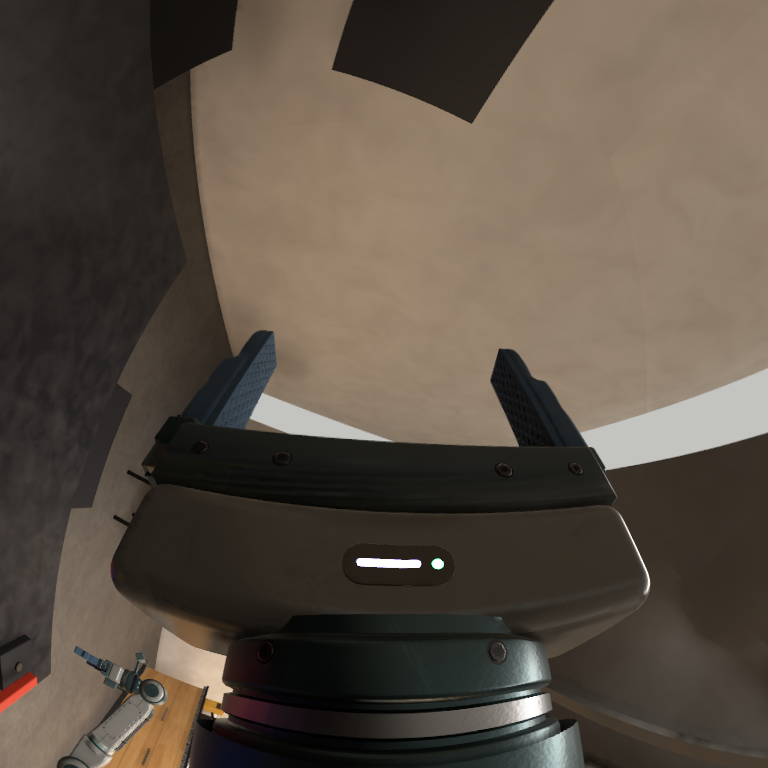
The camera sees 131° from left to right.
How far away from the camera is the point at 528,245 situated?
1.469 m

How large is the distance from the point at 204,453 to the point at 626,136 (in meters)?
1.523

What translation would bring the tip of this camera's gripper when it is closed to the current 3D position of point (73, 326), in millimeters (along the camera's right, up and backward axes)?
(-453, 70, -170)

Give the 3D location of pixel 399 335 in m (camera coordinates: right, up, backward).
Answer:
(0.121, 0.379, -2.599)

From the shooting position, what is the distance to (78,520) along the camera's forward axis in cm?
131.5

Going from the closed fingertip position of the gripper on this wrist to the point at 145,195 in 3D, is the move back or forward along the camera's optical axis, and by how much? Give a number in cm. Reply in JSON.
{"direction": "forward", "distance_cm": 21.2}

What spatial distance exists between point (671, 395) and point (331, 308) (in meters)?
2.943

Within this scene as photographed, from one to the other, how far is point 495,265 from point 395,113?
950mm

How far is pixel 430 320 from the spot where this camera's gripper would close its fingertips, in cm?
221.0

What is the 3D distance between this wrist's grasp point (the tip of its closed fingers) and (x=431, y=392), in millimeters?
3295

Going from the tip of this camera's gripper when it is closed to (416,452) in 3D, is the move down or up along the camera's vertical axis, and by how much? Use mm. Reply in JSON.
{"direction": "down", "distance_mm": 30}

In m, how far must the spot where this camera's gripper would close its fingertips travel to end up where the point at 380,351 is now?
2.772

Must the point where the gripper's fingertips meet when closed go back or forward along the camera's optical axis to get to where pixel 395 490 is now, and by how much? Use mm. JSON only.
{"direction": "back", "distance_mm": 97}

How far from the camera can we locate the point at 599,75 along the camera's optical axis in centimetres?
61.9

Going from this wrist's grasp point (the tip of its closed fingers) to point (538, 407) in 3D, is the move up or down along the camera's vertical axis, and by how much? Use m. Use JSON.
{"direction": "down", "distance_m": 0.023}

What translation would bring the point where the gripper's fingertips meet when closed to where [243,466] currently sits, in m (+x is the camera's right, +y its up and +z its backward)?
(-0.032, -0.032, 0.096)

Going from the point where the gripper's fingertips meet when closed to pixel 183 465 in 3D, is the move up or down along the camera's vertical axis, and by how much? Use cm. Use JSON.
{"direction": "down", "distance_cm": 3.2}

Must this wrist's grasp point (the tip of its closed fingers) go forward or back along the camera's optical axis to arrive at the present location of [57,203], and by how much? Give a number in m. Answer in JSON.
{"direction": "forward", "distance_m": 0.049}

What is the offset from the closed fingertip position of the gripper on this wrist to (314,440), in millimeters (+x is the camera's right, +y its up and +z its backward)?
(-17, -27, 87)

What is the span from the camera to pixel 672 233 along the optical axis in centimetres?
103.1
